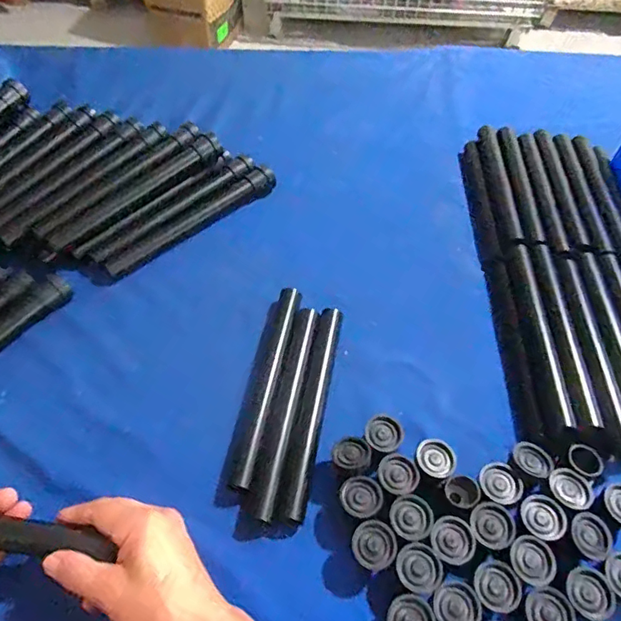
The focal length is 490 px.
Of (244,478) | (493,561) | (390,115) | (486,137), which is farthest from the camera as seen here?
(390,115)

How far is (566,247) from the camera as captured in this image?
0.56 meters

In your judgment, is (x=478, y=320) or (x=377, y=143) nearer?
(x=478, y=320)

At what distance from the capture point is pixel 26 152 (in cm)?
63.9

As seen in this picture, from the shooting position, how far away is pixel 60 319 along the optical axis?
54.2 centimetres

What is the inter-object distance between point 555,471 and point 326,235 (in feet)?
1.18

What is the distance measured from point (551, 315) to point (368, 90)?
1.675ft

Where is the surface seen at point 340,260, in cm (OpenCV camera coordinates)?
(3.6, -6.1, 59.7)

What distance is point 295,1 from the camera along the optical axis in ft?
6.52

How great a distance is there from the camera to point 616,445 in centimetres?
43.4

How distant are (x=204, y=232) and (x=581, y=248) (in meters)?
0.45

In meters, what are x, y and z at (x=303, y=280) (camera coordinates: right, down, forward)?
(-0.008, -0.035, 0.584)

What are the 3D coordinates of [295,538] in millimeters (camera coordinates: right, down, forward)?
(-13, 197, 422)

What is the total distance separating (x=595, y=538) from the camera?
0.39 m

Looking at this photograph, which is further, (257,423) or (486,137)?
(486,137)

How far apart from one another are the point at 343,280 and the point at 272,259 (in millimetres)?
93

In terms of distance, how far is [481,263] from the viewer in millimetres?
587

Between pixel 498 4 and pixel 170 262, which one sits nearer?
pixel 170 262

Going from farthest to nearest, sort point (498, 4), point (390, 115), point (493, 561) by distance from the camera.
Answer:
point (498, 4) > point (390, 115) > point (493, 561)

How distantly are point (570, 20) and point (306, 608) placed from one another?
2.67 m

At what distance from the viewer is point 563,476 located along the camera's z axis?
1.400ft

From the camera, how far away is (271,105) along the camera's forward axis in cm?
79.0

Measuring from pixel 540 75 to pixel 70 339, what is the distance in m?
0.88
